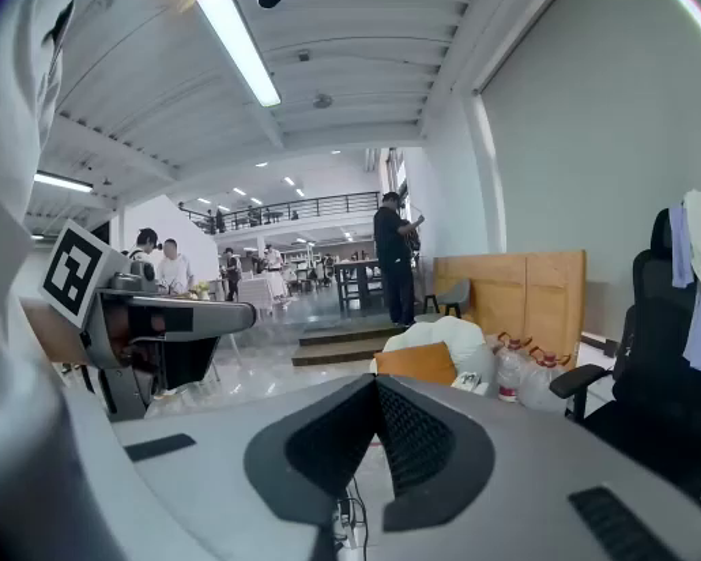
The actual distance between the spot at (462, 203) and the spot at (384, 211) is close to 0.92 meters.
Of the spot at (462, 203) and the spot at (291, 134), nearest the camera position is the spot at (462, 203).
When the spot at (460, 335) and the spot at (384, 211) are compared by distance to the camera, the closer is the spot at (460, 335).
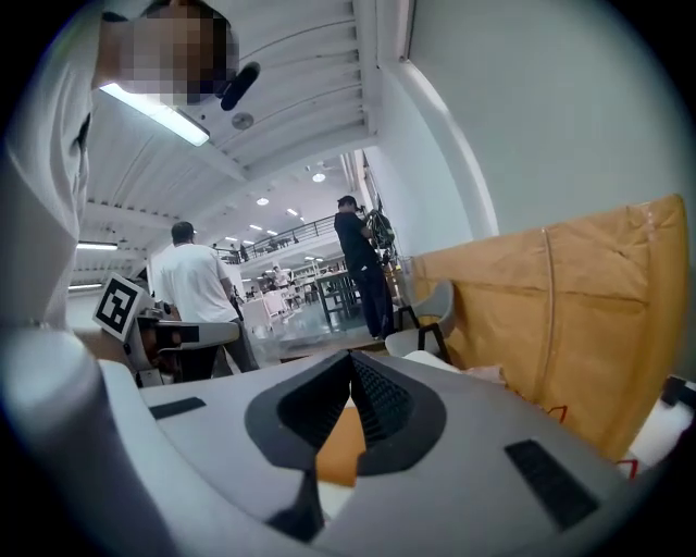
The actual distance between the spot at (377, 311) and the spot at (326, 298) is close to 1.29 meters.
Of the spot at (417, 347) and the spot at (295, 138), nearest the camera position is the spot at (417, 347).
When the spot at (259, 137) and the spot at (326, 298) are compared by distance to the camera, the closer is the spot at (259, 137).
